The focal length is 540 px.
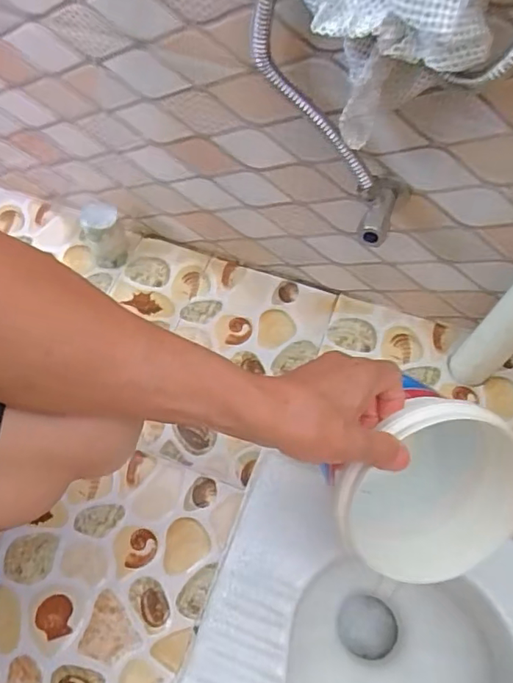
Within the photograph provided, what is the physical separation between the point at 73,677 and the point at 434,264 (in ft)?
1.959

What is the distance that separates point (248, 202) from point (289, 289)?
141mm

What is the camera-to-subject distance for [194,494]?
2.020 ft

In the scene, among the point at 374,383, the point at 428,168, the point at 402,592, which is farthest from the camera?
the point at 402,592

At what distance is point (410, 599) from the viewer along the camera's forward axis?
72.0 cm

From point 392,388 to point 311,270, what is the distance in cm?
34.8

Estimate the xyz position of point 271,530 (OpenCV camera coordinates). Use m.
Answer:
(0.013, 0.216, 0.596)

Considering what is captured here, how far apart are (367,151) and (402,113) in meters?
0.060

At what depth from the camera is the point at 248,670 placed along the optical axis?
0.534m

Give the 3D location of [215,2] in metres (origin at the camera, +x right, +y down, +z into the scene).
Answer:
(-0.038, -0.287, 0.471)

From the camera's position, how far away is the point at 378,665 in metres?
0.682

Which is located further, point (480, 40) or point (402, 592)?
point (402, 592)

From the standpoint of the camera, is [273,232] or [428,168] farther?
[273,232]

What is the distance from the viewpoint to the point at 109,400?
1.015 feet

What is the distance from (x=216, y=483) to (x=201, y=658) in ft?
0.598

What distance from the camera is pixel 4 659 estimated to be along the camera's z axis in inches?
20.43

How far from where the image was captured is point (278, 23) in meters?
0.463

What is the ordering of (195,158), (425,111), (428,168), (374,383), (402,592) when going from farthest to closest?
(402,592)
(195,158)
(428,168)
(425,111)
(374,383)

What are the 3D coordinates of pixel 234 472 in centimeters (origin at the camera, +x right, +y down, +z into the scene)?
(-3.0, 15.7, 62.6)

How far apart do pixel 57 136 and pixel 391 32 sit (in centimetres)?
46.2

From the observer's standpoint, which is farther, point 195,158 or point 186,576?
point 195,158

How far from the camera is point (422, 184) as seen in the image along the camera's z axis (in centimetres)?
56.2

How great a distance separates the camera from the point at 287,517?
602mm
